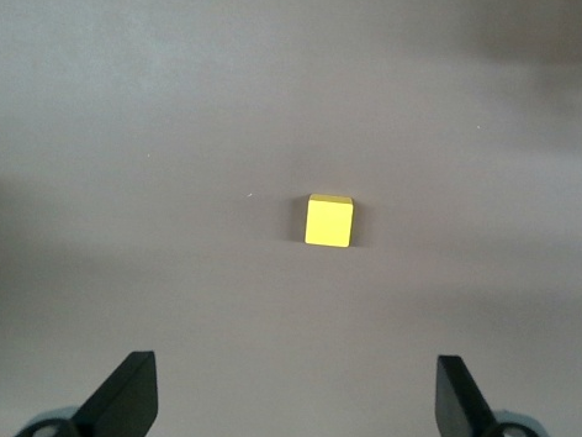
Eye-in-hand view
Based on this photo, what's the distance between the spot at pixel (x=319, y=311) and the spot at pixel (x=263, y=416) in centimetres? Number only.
16.4
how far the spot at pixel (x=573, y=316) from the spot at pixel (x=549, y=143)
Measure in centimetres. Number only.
22.1
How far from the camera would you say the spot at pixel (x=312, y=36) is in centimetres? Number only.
54.3
